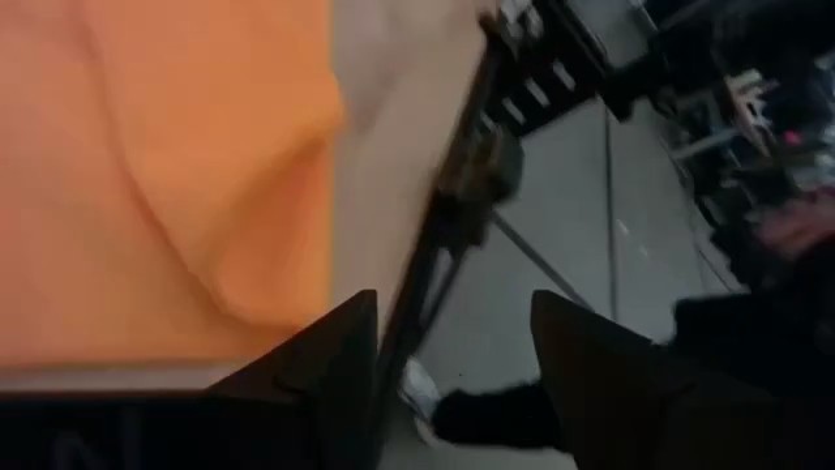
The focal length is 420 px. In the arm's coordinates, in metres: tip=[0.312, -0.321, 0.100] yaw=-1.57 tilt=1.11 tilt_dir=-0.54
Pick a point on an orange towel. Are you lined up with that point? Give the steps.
Orange towel: pixel (172, 109)
Spot straight below the gripper: (280, 370)
Offset right in the image ≈ -0.069 m
Offset up in the image ≈ 0.077 m
Image right, in the arm's axes = (cos(yaw), sin(yaw)) = (cos(-1.57), sin(-1.57)) = (0.001, -1.000)
Image up, in the arm's axes = (-sin(yaw), cos(yaw)) = (1.000, 0.001)
Move = offset right · image right + offset up · image up = -0.069 · (0.001, -1.000) + 0.077 · (1.000, 0.001) = (0.077, 0.069) m
Target = tip + move = (0.312, -0.321) + (0.077, 0.069) = (0.389, -0.252) m
Distance to move = √(0.077² + 0.069²) = 0.103 m
Lined up (within 0.02 m)? 0.103 ≥ 0.02, so no
